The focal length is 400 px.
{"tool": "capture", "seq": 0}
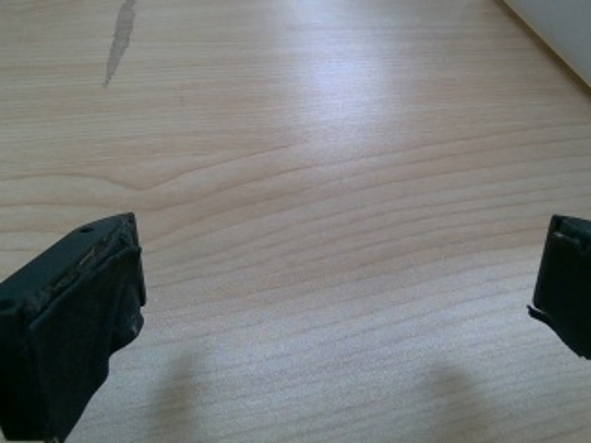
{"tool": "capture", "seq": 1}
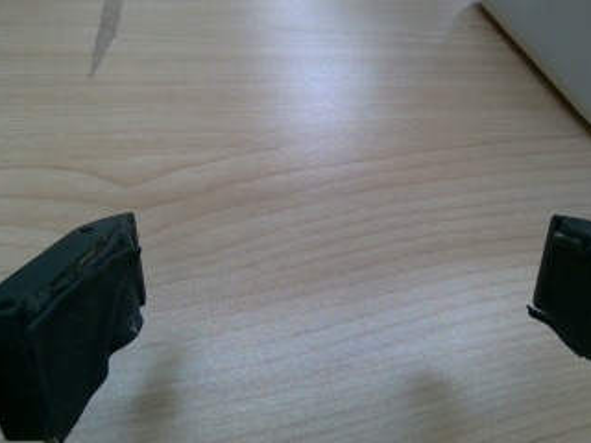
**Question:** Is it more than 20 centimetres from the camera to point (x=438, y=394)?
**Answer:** No

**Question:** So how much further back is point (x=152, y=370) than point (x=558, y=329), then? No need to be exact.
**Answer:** Approximately 2 centimetres

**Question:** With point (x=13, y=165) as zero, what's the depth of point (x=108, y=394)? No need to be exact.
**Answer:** Approximately -4 centimetres

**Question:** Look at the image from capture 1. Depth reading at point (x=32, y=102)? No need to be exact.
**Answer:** Approximately 16 centimetres

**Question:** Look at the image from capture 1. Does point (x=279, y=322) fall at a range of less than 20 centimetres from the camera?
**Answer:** Yes

